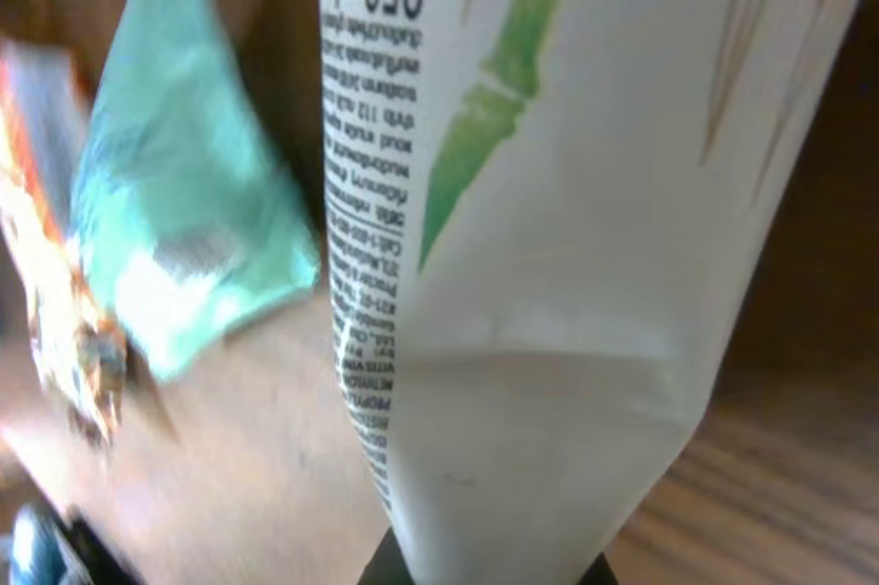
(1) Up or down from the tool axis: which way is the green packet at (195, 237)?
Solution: up
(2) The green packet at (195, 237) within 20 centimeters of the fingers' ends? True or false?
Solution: true
